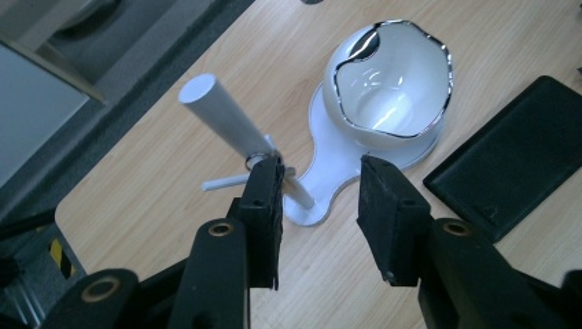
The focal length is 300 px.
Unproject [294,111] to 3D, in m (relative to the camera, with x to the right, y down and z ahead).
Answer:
(0.004, -0.075, 0.423)

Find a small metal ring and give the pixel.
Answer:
[254,159]

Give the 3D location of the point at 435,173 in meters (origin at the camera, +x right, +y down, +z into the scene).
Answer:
(0.162, 0.010, 0.334)

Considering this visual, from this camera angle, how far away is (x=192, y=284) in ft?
0.17

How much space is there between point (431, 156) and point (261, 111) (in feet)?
0.78

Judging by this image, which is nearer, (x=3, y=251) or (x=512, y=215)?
(x=512, y=215)

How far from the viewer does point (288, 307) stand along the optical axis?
0.34m

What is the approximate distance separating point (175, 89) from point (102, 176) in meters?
0.18

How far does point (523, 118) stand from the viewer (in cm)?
32.8

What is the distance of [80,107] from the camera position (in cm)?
131.0

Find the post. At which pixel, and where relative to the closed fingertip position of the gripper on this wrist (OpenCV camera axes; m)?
[224,114], offset (-0.043, -0.033, 0.036)

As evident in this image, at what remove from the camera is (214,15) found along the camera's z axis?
4.489 feet

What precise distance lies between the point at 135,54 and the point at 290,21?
47.57 inches

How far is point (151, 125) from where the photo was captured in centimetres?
48.0

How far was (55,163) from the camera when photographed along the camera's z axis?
1322 millimetres

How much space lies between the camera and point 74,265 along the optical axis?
3.750 feet

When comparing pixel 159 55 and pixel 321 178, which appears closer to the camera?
pixel 321 178

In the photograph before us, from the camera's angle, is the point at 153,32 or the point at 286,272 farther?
the point at 153,32

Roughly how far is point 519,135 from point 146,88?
4.621 ft
